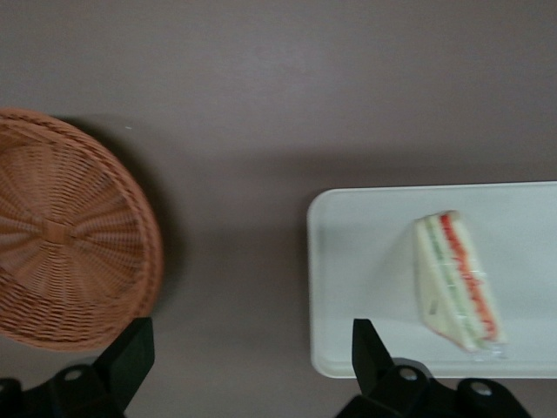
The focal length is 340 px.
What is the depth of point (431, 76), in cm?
35.3
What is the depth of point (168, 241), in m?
0.43
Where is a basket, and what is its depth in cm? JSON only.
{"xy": [70, 235], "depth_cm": 41.8}
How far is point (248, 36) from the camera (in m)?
0.35
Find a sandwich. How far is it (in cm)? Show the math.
Pixel: (457, 284)
Opposite edges: (427, 216), (472, 351)
Apparent size = √((472 - 427)² + (351 - 216)²) = 142 px
Actual size ≈ 14.8 cm
Distance from the camera = focal length × actual size / apparent size = 340 × 14.8 / 142 = 35.4 cm
